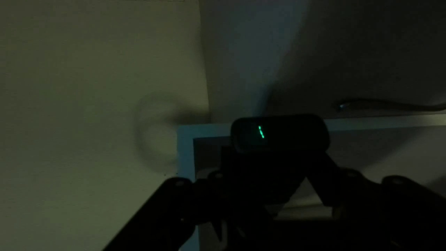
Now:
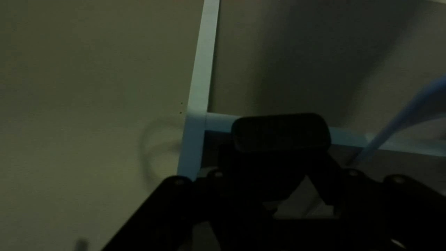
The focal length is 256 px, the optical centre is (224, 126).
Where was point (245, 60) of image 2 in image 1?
hidden
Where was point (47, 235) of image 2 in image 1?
out of view
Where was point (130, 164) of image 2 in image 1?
out of view
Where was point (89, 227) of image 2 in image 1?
out of view
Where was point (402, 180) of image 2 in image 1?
on the gripper
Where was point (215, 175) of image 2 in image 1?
on the gripper
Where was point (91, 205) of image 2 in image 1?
out of view
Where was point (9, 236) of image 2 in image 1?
out of view
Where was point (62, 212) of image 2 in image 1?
out of view
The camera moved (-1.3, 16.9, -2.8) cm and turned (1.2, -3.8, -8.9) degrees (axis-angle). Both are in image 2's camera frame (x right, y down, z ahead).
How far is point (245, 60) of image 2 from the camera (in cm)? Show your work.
Same point in image 1: hidden, so can't triangulate
Depth ≈ 35.4 cm
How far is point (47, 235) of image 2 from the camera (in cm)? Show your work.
Same point in image 1: out of view, so can't triangulate
Depth ≈ 44.5 cm
